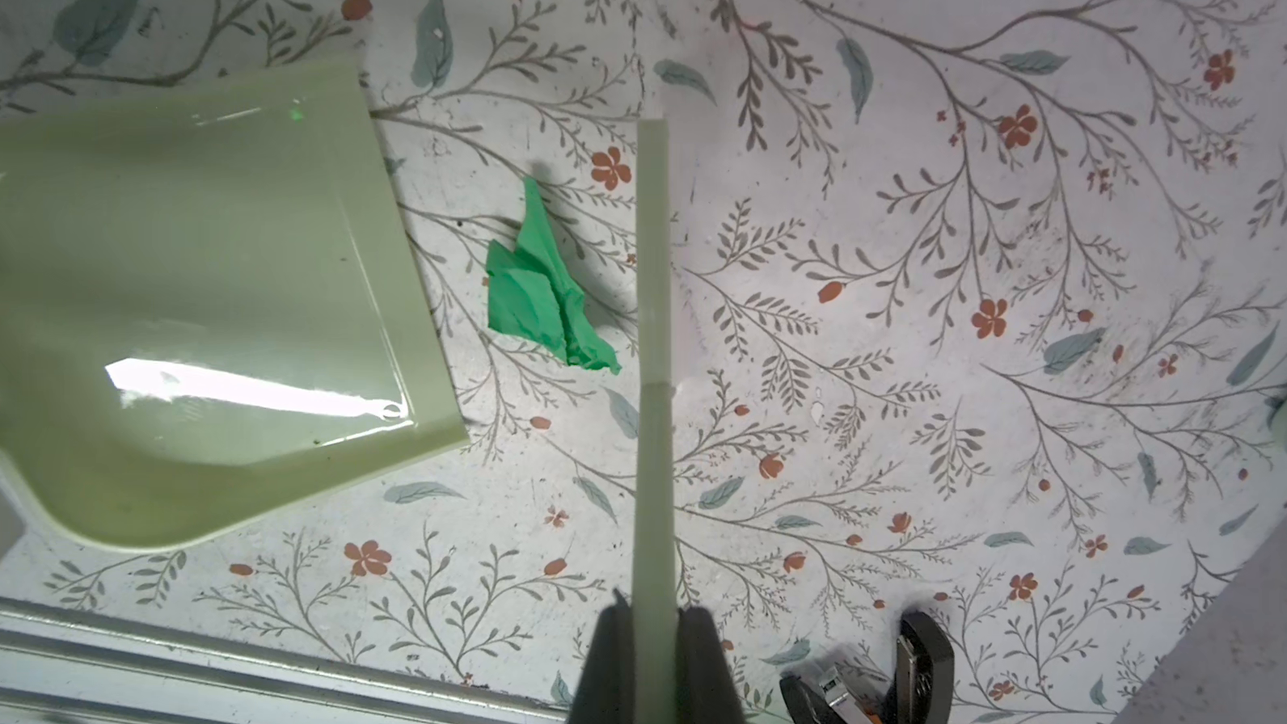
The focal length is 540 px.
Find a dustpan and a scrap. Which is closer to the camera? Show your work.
Dustpan: at (163, 296), depth ≈ 17.9 cm
Scrap: at (548, 296), depth ≈ 19.9 cm
Compare the depths: 17.9 < 19.9
Closer: dustpan
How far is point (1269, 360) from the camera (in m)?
0.280
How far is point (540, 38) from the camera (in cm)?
18.1
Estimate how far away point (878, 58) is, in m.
0.200
